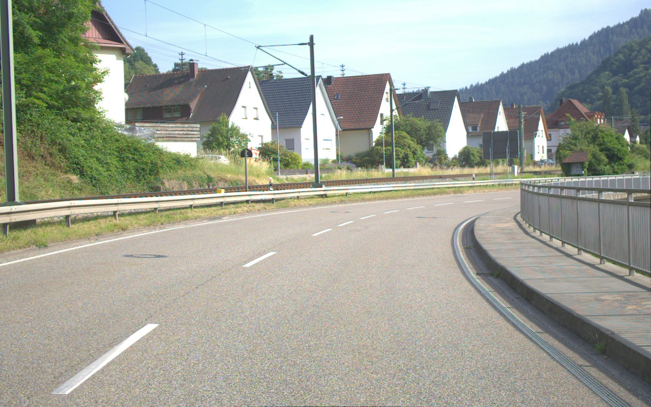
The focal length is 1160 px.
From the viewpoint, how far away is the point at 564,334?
1176 cm

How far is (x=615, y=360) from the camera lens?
33.0 ft

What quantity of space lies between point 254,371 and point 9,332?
311cm

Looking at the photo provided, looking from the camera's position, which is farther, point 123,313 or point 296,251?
point 296,251

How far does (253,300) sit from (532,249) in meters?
9.00

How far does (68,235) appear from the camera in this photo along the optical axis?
2386cm

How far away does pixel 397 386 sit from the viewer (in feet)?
27.8

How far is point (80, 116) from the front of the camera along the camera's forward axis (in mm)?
52418

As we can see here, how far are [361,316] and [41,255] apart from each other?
30.9ft

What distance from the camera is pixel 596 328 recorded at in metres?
11.2

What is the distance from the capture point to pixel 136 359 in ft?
31.6

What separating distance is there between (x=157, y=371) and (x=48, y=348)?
1519 mm

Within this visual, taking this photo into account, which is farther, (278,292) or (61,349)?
(278,292)

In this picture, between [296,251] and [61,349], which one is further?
[296,251]

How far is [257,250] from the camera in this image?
77.0ft

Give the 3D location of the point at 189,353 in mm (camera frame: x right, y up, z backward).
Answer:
(-1165, -1329, -10079)

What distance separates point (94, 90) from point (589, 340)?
1671 inches

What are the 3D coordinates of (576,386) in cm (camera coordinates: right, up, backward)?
(191, -141, -879)

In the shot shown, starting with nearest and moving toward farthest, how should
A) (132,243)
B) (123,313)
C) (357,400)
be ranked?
(357,400) < (123,313) < (132,243)

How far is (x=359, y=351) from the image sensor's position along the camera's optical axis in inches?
409

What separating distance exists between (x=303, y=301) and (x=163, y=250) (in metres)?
9.06

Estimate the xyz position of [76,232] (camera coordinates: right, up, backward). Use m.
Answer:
(-5.23, -0.70, -24.65)

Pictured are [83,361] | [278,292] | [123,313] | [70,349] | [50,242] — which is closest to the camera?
[83,361]
